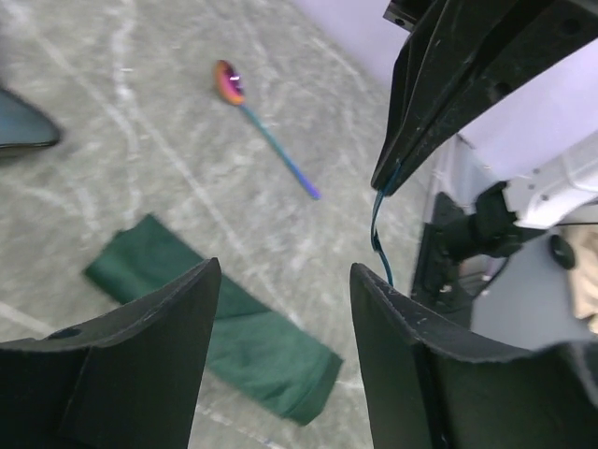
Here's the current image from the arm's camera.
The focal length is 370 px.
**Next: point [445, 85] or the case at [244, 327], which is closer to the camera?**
point [445, 85]

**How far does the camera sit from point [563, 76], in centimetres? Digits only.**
60.6

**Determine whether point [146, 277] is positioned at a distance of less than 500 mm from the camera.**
Yes

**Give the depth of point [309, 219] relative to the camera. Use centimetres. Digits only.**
46.0

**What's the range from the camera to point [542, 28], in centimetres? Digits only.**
12.4

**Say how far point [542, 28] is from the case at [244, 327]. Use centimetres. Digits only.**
30.0

